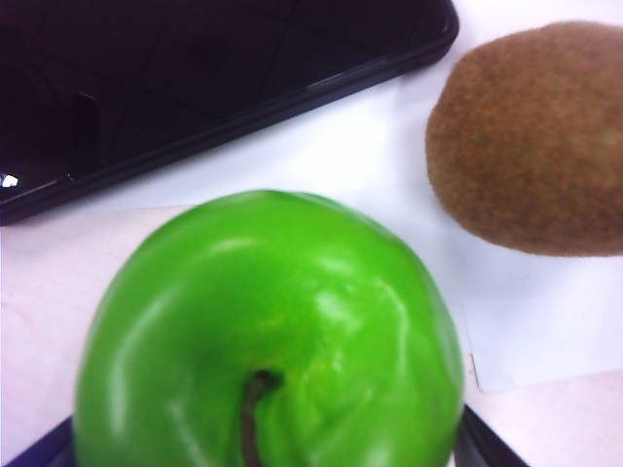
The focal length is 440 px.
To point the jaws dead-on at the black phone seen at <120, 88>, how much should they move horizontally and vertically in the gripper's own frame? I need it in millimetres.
Left by 55mm and up by 47mm.
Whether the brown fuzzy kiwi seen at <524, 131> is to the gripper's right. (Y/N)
Y.
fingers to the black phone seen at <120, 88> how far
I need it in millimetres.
108mm.
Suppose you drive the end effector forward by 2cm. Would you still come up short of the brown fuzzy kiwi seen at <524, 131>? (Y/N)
Y.
